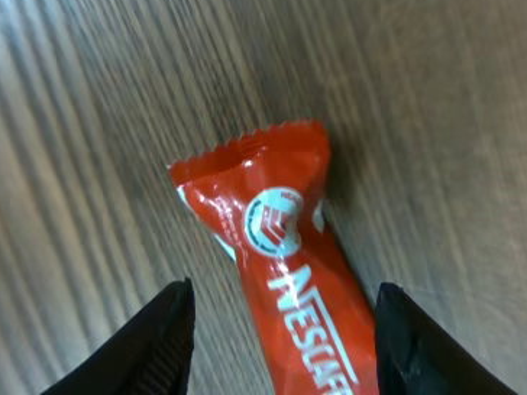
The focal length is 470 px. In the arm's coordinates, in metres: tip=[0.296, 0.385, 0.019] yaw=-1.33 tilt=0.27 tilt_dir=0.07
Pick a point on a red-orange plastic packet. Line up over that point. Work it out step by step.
Red-orange plastic packet: at (251, 185)
Going straight down, the gripper lands at: (281, 290)
Error right in the image ~ -0.006 m
Error up in the image ~ 0.024 m
Image right, in the arm's axes = (cos(yaw), sin(yaw)) = (cos(-1.33), sin(-1.33)) = (0.238, -0.971)
Image up, in the arm's axes = (-sin(yaw), cos(yaw)) = (0.971, 0.238)
Move = error right * image right + error up * image up = -0.006 * (0.238, -0.971) + 0.024 * (0.971, 0.238) = (0.022, 0.012) m
Target = tip + move = (0.296, 0.385) + (0.022, 0.012) = (0.318, 0.397) m
Length of the move = sqrt(0.022**2 + 0.012**2) = 0.025 m
Lined up to begin with (within 0.02 m)? 0.025 >= 0.02, so no
